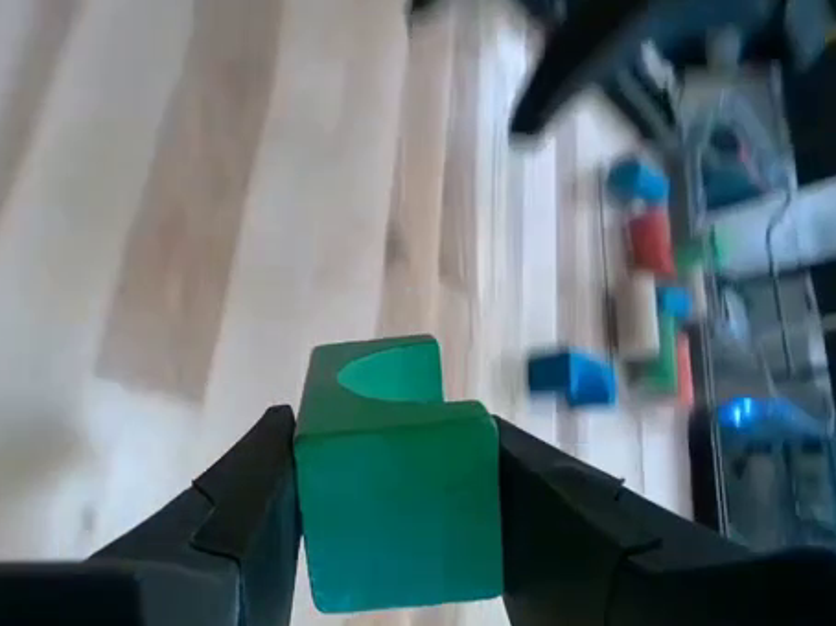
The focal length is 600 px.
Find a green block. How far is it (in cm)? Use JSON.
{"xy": [394, 448], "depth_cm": 8.5}
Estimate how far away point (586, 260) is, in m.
0.488
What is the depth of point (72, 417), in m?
0.206
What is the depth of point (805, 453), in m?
2.683
